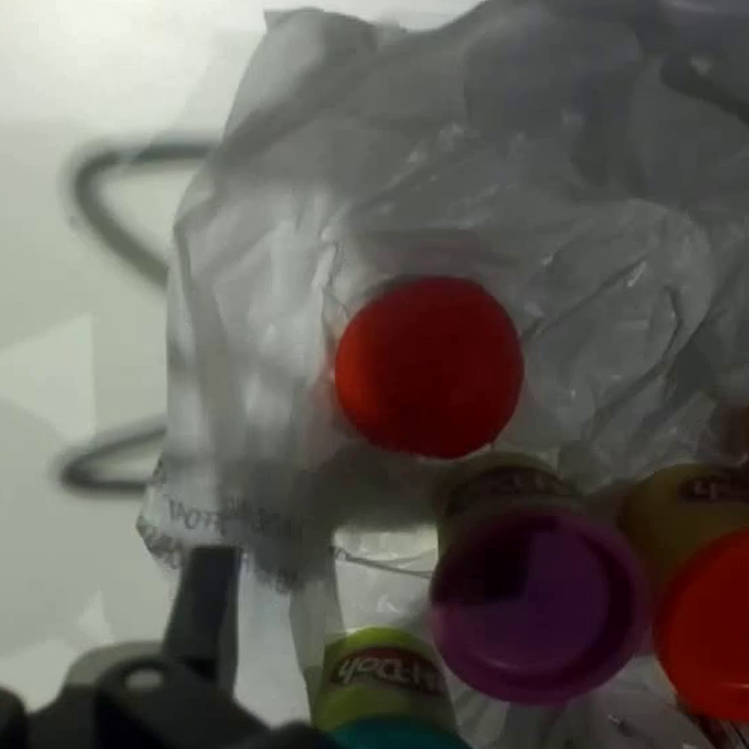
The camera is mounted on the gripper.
[request] Please work out how wide the red ball is.
[reply] about 43 millimetres
